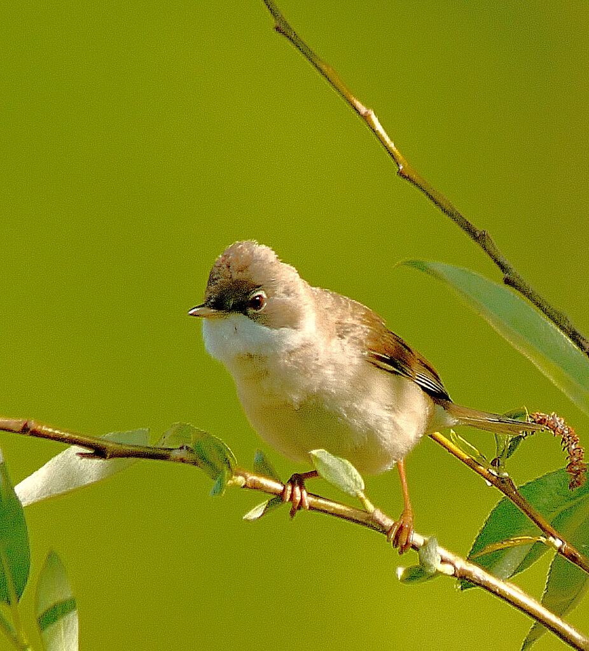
Q1. the bird located at column 326, row 373 further from lens than the spot at pixel column 2, row 529
Answer yes or no.
A1. Yes

Q2. What is the depth value of the spot at pixel column 296, row 297? [meters] No need to be exact. Tell me briefly.
A2. Roughly 0.46 meters.

Q3. How far into the scene is the spot at pixel column 429, row 389, counting from the camera? [meters] No need to be exact. Tell me briefly.
A3. Depth: 0.50 meters.

Q4. Checking: how far is the spot at pixel column 277, row 422 from my camera right now? [meters] No need to be exact. Tell me briefly.
A4. I'd say 0.44 meters.

